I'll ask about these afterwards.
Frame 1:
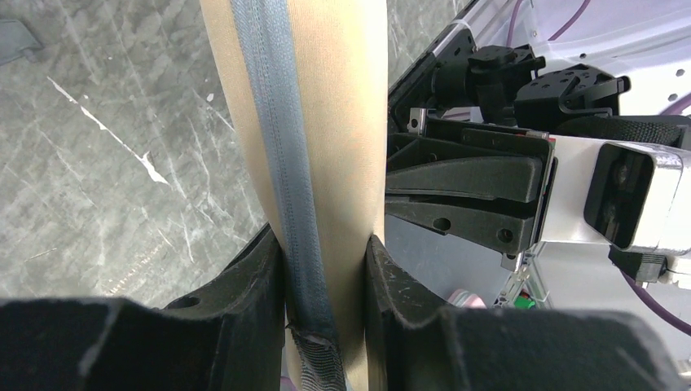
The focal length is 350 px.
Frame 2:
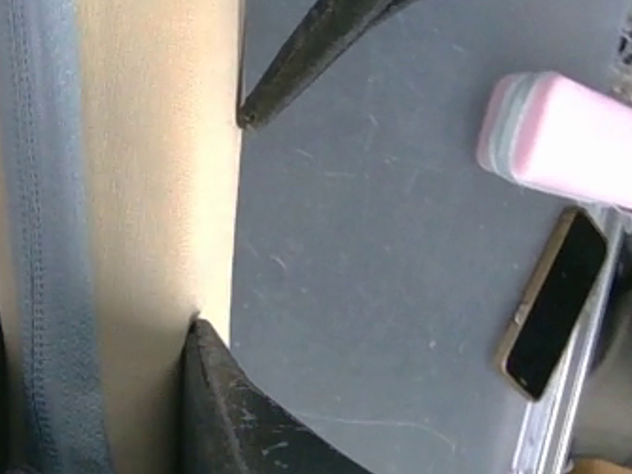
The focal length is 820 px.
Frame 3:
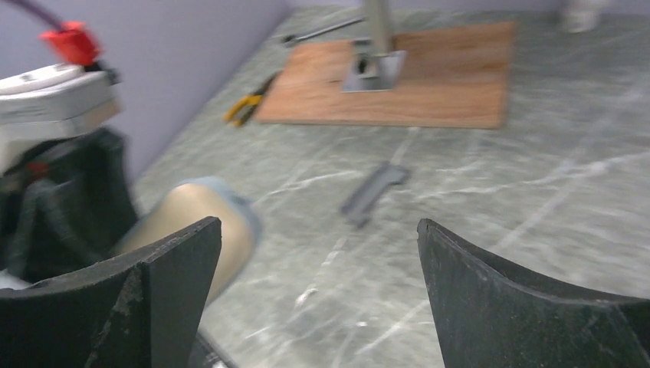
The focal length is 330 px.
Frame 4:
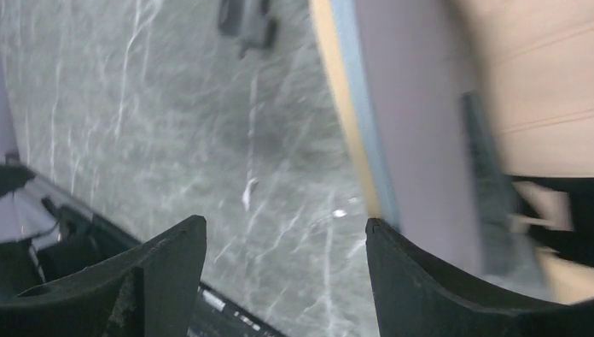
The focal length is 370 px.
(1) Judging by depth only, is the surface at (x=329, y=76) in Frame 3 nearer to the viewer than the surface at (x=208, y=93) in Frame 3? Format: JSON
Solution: {"estimate": true}
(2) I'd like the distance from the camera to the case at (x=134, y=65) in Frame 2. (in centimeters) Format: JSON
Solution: {"estimate_cm": 11.2}
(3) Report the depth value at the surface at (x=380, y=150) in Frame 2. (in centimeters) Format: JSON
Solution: {"estimate_cm": 53.3}
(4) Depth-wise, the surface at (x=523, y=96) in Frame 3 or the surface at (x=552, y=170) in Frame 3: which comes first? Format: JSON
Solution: {"estimate": "surface at (x=552, y=170) in Frame 3"}
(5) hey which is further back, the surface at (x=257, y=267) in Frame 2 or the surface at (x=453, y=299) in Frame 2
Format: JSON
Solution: {"estimate": "surface at (x=453, y=299) in Frame 2"}
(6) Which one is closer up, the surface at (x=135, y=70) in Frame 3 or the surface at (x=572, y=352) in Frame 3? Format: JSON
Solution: {"estimate": "surface at (x=572, y=352) in Frame 3"}
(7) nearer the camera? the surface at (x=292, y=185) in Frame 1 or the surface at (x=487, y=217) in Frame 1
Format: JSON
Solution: {"estimate": "surface at (x=292, y=185) in Frame 1"}
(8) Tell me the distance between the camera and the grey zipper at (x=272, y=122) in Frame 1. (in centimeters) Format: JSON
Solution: {"estimate_cm": 9.8}
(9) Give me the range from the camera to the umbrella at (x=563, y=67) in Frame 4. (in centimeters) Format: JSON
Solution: {"estimate_cm": 12.5}
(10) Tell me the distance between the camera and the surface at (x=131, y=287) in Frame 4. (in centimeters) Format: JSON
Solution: {"estimate_cm": 8.3}
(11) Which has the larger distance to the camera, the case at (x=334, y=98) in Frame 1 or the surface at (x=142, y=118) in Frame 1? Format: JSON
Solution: {"estimate": "surface at (x=142, y=118) in Frame 1"}
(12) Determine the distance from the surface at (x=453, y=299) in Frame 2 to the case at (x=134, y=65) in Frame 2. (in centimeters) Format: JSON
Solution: {"estimate_cm": 52.0}
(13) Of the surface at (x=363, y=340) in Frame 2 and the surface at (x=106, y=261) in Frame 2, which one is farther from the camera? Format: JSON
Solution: {"estimate": "surface at (x=363, y=340) in Frame 2"}
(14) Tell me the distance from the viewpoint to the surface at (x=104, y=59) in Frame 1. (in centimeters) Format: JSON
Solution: {"estimate_cm": 27.9}
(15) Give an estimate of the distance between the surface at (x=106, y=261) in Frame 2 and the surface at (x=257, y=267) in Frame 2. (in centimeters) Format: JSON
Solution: {"estimate_cm": 36.6}
